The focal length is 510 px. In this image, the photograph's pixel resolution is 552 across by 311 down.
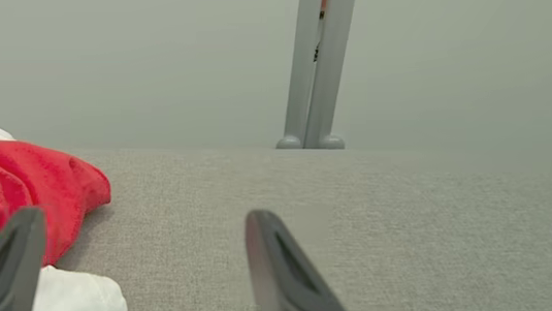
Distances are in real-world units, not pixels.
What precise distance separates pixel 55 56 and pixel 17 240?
701mm

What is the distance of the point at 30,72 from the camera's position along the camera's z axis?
0.709 meters

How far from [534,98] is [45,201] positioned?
80.6cm

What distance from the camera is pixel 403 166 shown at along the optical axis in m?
0.480

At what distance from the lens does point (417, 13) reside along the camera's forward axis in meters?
0.802

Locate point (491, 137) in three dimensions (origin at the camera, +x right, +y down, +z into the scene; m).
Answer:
(0.327, -0.024, 0.916)

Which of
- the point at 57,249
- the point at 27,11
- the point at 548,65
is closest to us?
the point at 57,249

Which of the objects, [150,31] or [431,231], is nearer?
[431,231]

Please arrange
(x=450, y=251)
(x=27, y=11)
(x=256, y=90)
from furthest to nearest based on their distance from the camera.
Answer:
1. (x=256, y=90)
2. (x=27, y=11)
3. (x=450, y=251)

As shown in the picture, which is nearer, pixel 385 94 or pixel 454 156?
pixel 454 156

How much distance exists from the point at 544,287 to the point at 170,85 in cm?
56.1

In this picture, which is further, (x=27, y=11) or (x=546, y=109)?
(x=546, y=109)

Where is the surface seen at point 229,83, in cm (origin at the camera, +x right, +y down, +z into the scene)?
(-7.1, -11.0, 78.8)

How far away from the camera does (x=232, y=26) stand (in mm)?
751

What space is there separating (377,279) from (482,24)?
60.1 cm

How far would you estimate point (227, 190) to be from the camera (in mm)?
410

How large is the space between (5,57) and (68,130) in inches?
5.79

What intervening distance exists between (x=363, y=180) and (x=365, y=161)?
44 mm

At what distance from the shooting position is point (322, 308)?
8.4cm

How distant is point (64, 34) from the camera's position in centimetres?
69.9

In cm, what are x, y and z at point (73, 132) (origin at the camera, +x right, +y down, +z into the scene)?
(-31.6, -4.0, 76.6)

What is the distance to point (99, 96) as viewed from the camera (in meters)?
0.750

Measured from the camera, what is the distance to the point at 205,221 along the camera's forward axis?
14.41 inches
